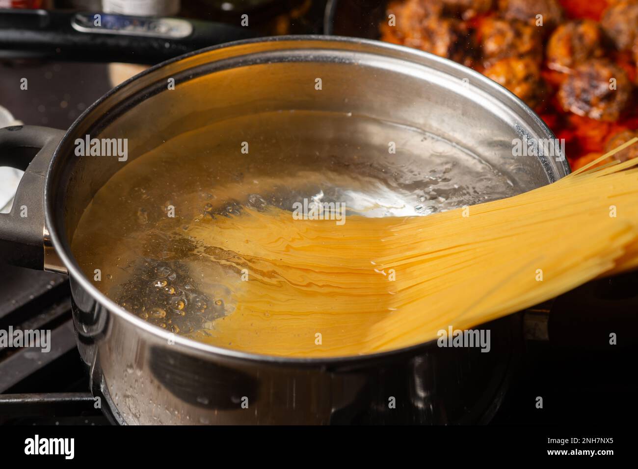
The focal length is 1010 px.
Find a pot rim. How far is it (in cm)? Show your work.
Location: (208, 348)
Edges: (78, 283), (503, 88)
Size in the image = √((503 - 78)² + (283 - 88)²) = 468 px
True size ≈ 17.7 cm
Depth = focal length × true size / size in the image = 1010 × 17.7 / 468 = 38.2 cm
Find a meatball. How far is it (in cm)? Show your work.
Location: (596, 90)
Edges: (558, 93), (630, 88)
Size in the image = √((630 - 558)² + (93 - 88)²) = 72 px
True size ≈ 4.5 cm
Depth = focal length × true size / size in the image = 1010 × 4.5 / 72 = 63.1 cm
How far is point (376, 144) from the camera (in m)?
0.527
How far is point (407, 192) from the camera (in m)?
0.501
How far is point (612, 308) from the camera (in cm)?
48.5
